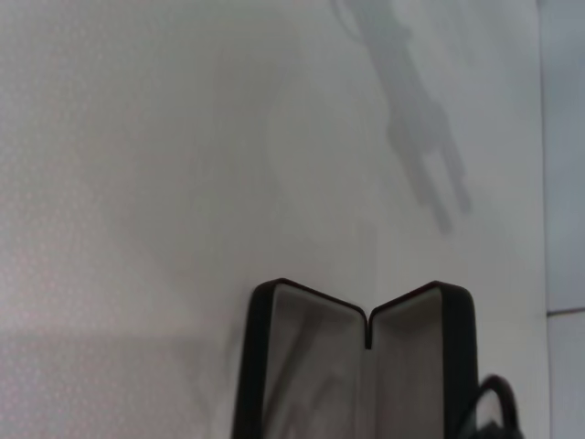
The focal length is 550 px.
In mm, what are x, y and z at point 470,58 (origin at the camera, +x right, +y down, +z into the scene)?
(140, -132, 454)

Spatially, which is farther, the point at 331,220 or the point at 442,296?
the point at 331,220

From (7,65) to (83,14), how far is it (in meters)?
0.039

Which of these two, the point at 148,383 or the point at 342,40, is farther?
the point at 342,40

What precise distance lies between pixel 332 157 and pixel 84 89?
0.135 metres

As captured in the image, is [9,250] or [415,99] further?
[415,99]

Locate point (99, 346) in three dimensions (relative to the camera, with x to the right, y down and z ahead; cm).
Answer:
(-6.5, 4.1, 18.2)

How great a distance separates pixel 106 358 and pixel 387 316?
0.408 ft

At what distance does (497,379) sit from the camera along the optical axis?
0.359 meters

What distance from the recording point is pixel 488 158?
16.80 inches

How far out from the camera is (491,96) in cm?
46.0

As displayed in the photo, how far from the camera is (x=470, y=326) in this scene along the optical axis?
0.704 feet

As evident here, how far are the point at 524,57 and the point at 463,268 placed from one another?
0.908 feet

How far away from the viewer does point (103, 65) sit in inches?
8.09

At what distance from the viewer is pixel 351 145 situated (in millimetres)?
310

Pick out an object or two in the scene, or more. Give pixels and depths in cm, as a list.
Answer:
- case (366, 358): 25.8 cm

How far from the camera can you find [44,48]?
190 millimetres

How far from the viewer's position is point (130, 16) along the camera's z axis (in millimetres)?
219
